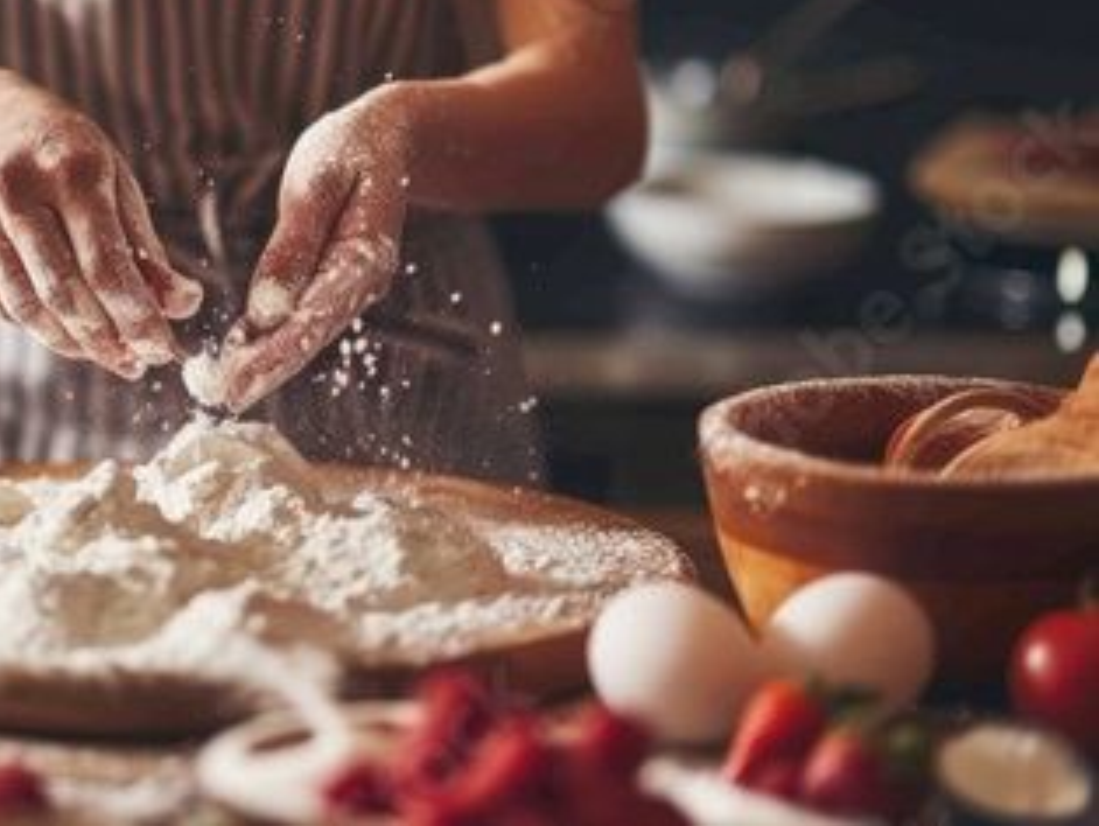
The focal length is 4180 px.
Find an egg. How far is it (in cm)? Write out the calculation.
Pixel: (677, 663)
Edge pixels: (596, 624), (750, 694)
Size in the image = sqrt((750 - 596)^2 + (694 - 624)^2) = 169 px
True size: about 5.1 cm
Depth = focal length * true size / size in the image = 4180 * 5.1 / 169 = 126.1 cm
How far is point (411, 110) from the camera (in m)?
1.58
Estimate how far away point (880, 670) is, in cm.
129.0
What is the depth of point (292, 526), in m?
1.41
